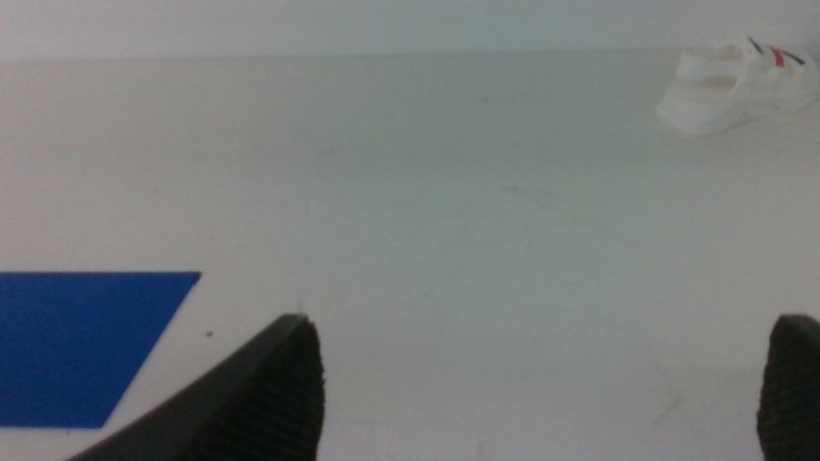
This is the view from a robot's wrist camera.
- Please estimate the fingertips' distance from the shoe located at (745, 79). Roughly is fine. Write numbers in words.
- Four hundred nine millimetres
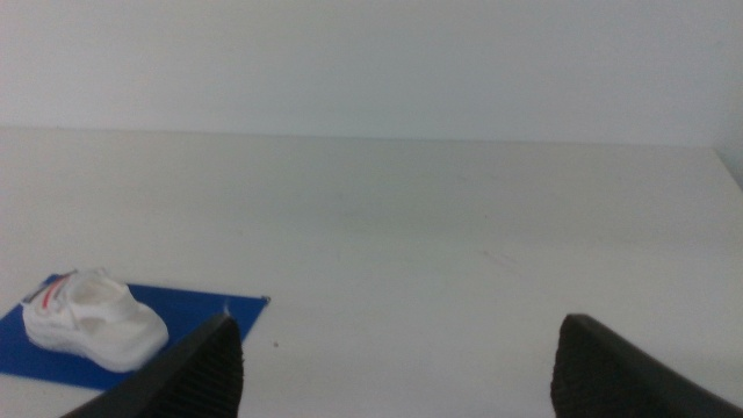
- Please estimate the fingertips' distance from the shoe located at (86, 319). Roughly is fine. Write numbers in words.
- Three hundred one millimetres
